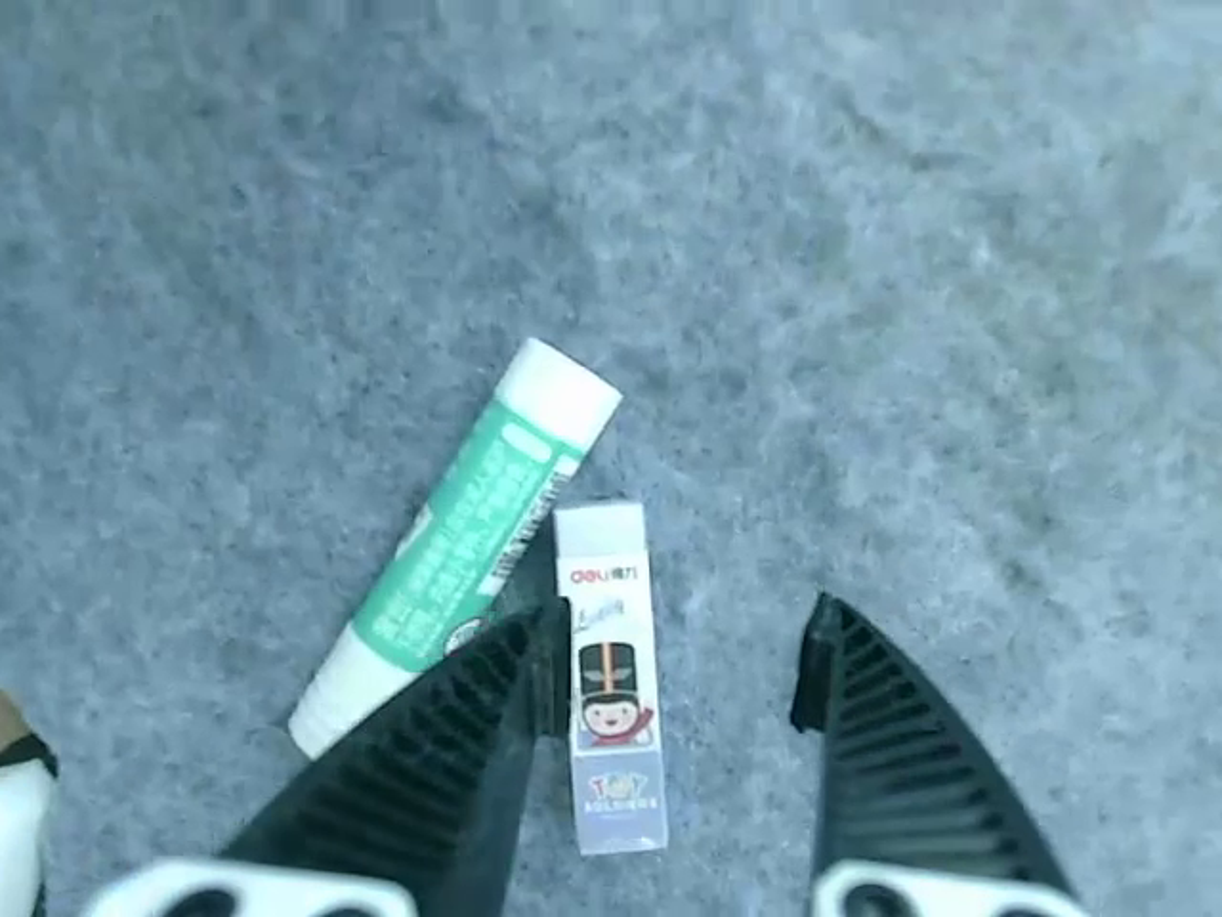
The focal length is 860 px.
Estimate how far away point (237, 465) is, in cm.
16.2
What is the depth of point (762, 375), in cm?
16.0
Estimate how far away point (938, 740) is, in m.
0.10
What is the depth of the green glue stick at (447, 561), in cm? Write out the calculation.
Actual span ≈ 1.9 cm
Edge pixels: (406, 536), (498, 593)
Span in pixels = √((498 - 406)² + (593 - 536)²) = 108 px
Distance = focal length × actual span / span in pixels = 860 × 1.9 / 108 = 15.1 cm
